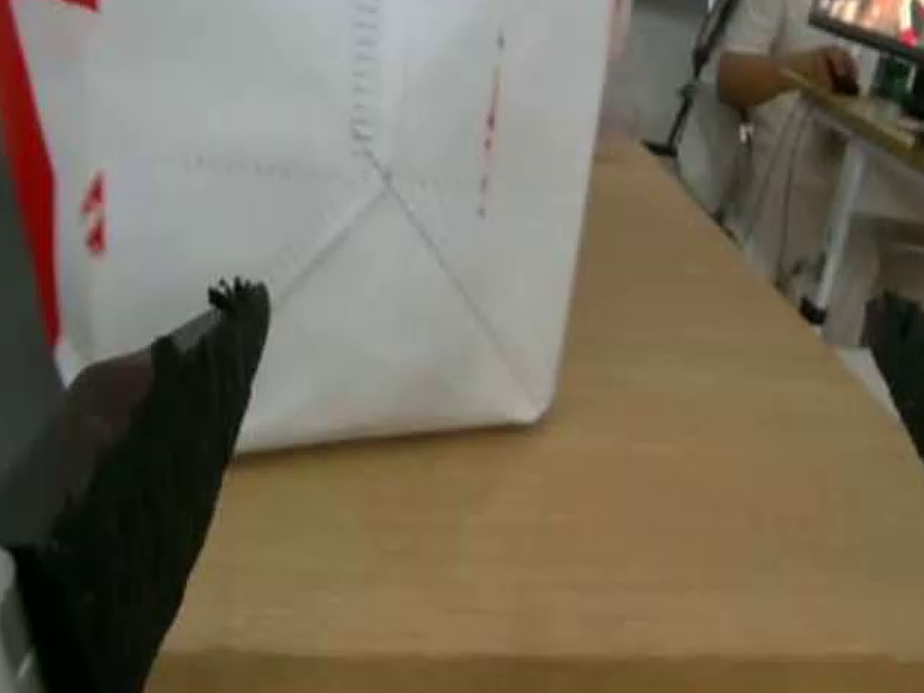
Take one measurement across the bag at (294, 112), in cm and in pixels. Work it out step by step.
Physical size ≈ 24.0 cm
Edges: (0, 112), (597, 112)
Apparent size = 597 − 0 = 597 px
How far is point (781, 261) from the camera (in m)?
1.868
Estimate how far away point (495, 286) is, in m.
0.329
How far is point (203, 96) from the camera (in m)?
0.256
